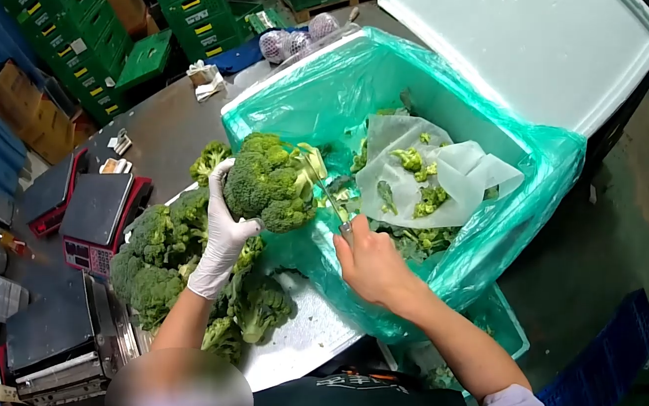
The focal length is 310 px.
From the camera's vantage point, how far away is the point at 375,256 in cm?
33.2

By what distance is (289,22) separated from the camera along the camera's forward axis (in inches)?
82.13

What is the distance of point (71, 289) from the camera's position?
1.738 ft

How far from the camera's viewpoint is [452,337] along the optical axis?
11.75 inches

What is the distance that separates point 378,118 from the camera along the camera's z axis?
61.6 centimetres

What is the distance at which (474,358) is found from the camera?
290 millimetres

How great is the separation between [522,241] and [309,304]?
426 millimetres

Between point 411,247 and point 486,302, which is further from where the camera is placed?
point 486,302

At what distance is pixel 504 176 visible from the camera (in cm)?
38.6

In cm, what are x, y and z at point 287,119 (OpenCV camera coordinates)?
(-7.5, -17.1, 60.2)

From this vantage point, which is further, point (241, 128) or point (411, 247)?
point (241, 128)

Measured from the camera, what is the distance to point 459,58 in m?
0.55

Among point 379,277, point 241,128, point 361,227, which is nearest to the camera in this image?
point 379,277

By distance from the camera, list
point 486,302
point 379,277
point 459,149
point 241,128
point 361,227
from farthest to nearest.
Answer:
point 486,302, point 241,128, point 459,149, point 361,227, point 379,277

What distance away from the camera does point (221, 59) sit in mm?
1030

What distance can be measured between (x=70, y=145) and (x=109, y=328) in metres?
1.66

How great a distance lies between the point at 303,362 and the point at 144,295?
33.6cm

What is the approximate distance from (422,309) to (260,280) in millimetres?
318

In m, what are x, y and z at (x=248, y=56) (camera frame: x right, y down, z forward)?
(-0.278, -0.550, 1.021)

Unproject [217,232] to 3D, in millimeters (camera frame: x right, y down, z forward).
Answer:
(-139, 40, 380)

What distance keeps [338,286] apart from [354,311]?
0.04 metres

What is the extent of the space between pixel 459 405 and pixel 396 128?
1.703 ft
